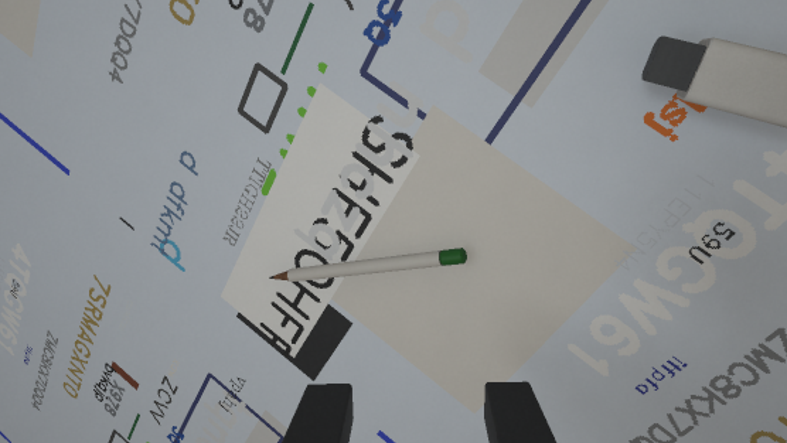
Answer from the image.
(1) Report the horizontal and vertical correction that brings the gripper in line with the plug at (743, 79). [cm] Reply in plain English.
Solution: Needs 10.3 cm right and 6.6 cm up to point at the plug at (743, 79).
(2) Please give the three-axis offset from the jaws to the surface at (602, 425). [cm] Reply in plain English.
Solution: Estimate: 8.8 cm right, 9.5 cm down and 9.7 cm forward.
(3) Checking alignment with the pen at (375, 265): does the arm go left or right? Reply in plain English.
Solution: Left for the pen at (375, 265).
(4) Please estimate how far the plug at (743, 79) lies ahead of the gripper tips along its pointing axis. [cm] Reply in plain English.
Solution: Approximately 6.3 cm.
(5) What's the z-distance of the pen at (375, 265) from the camera? [cm] Reply in plain English.
Solution: That's 22.4 cm.
